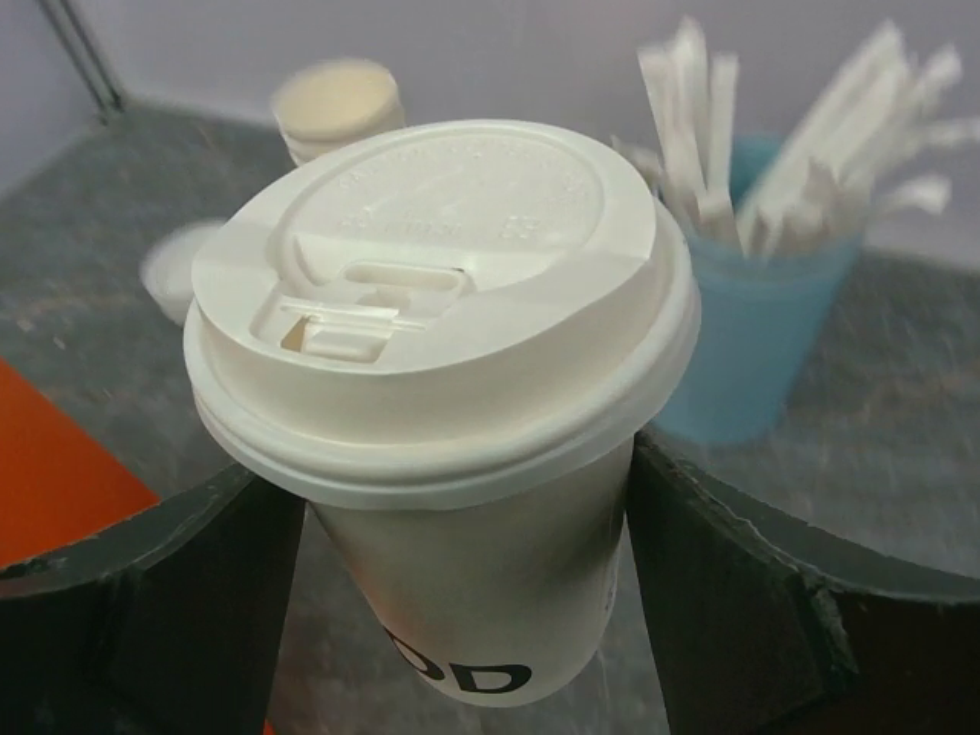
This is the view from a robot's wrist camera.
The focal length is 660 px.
### How far is the cup at (764, 297) from me, looking through this camera?
Options: 694mm | 325mm | 1014mm | 475mm
325mm

### How far is the white sip lid at (444, 317) from me, looking through this camera?
Options: 174mm | 94mm
94mm

### Can I get the width of the white sip lid at (444, 317)?
Options: 81mm | 147mm
81mm

### Estimate the distance that separates the cup at (764, 297) and the white sip lid at (444, 317).
Options: 1208mm | 132mm | 276mm | 577mm
276mm

